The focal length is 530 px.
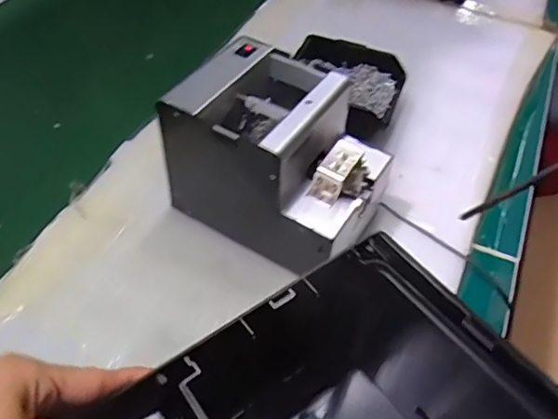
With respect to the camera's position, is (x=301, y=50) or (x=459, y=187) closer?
(x=459, y=187)

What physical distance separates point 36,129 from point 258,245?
728 millimetres

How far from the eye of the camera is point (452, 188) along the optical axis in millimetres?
597

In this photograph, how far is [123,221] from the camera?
20.85 inches

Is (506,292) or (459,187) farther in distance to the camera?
(459,187)

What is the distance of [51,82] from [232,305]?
2.598 ft

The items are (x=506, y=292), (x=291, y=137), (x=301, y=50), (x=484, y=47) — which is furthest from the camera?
(x=484, y=47)

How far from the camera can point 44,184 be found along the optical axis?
3.508 ft

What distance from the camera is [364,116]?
1.916 ft

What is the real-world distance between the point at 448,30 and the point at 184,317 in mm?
600

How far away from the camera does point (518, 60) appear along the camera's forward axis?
76.1cm

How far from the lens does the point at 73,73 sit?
1.089 metres

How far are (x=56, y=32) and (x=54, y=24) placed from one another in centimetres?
1.4

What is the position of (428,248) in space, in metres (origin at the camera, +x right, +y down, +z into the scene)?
(0.150, 0.039, 0.533)

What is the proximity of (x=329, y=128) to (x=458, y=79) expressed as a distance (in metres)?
0.293

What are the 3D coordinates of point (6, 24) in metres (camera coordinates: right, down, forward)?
(-0.494, -0.335, 0.966)

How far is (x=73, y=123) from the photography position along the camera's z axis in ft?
3.621

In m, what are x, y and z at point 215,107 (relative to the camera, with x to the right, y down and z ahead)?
(-0.063, -0.101, 0.525)

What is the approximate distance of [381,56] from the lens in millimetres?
649

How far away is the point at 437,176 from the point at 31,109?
80.2 cm

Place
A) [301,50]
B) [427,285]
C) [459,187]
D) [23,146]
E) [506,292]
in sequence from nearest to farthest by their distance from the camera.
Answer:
1. [427,285]
2. [506,292]
3. [459,187]
4. [301,50]
5. [23,146]

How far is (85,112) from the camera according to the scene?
3.678 feet

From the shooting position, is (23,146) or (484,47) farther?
(23,146)
